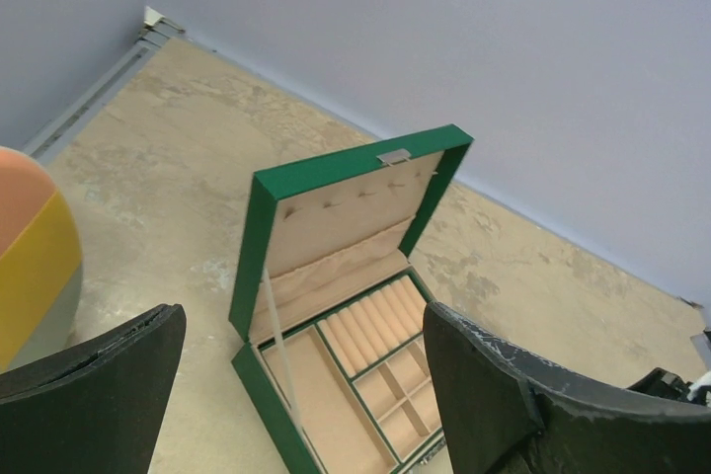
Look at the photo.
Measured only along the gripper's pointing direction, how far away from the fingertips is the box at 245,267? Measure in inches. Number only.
5.0
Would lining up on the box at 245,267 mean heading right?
no
